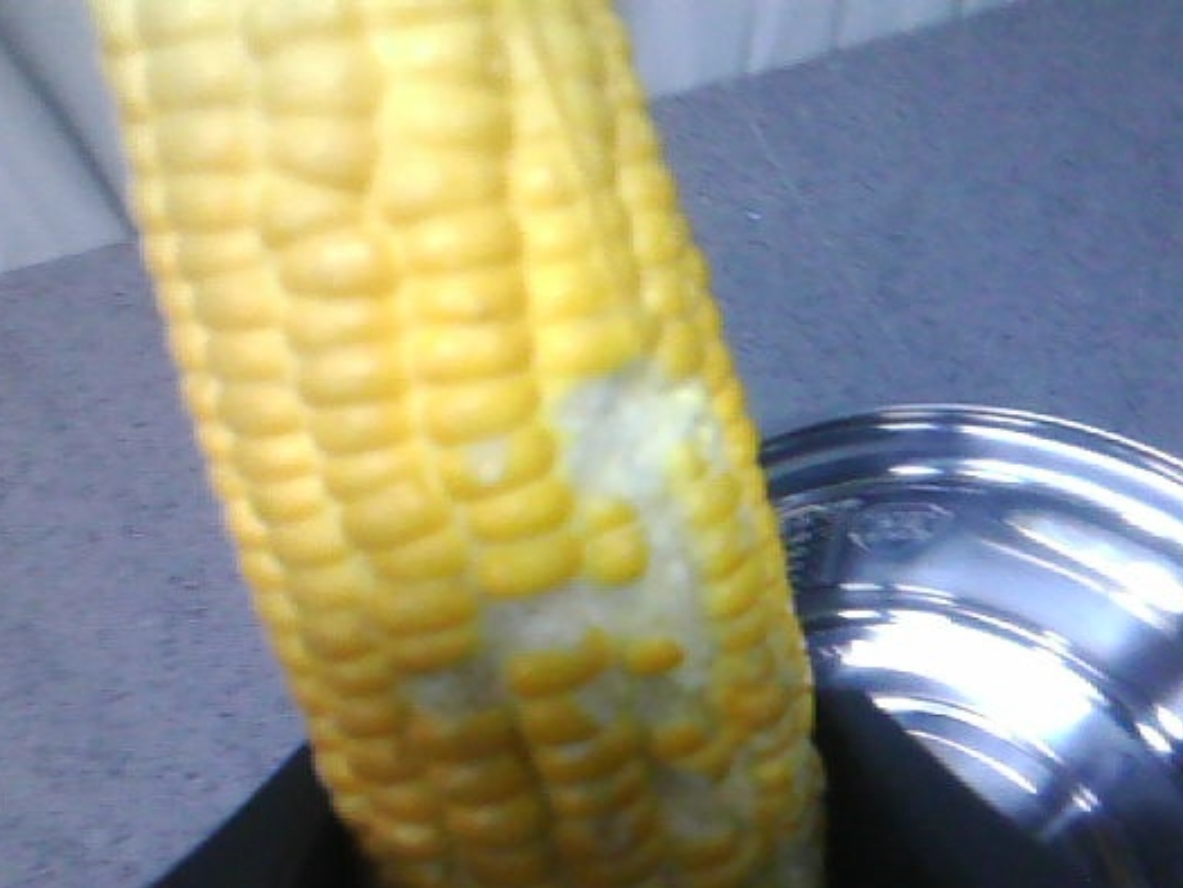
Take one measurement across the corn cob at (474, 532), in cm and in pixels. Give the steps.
Real size: about 4.3 cm
Edges: (255, 599), (753, 449)
Size in the image = sqrt((753 - 255)^2 + (599 - 449)^2) = 520 px
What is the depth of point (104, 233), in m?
0.538
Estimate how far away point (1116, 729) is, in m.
0.346
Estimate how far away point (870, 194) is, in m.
0.550
